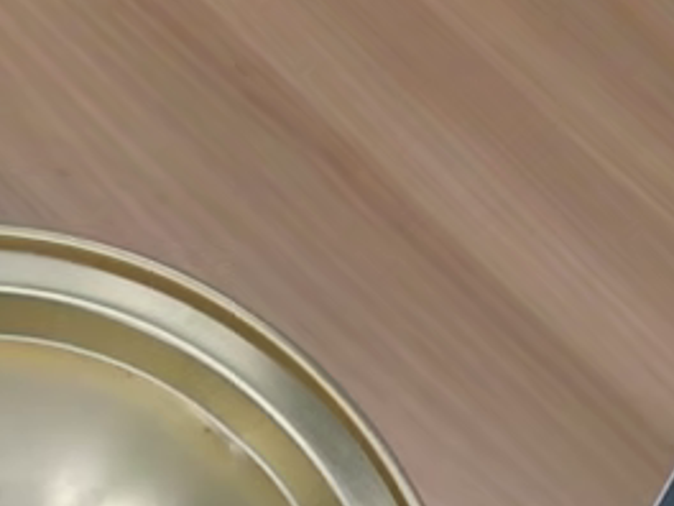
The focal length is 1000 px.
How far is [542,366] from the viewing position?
0.33 m

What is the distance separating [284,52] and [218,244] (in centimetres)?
8.8

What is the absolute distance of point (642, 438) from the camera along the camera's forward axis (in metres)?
0.34

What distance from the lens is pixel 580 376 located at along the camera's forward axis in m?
0.34

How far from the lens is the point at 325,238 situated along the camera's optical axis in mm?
321

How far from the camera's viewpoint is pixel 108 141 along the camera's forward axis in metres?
0.30

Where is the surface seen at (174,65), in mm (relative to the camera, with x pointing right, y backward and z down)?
(-54, -333, -61)

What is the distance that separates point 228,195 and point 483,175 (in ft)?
0.34

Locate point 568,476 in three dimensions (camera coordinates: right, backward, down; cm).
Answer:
(7.2, -31.3, 7.1)

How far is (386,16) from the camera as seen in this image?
0.39 metres

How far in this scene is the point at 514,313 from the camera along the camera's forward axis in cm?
33.9

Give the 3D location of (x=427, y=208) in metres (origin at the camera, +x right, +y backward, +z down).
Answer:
(0.030, -0.347, -0.015)

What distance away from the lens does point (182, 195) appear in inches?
12.05

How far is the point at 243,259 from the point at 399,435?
0.07m

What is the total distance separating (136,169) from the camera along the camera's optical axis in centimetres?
30.4
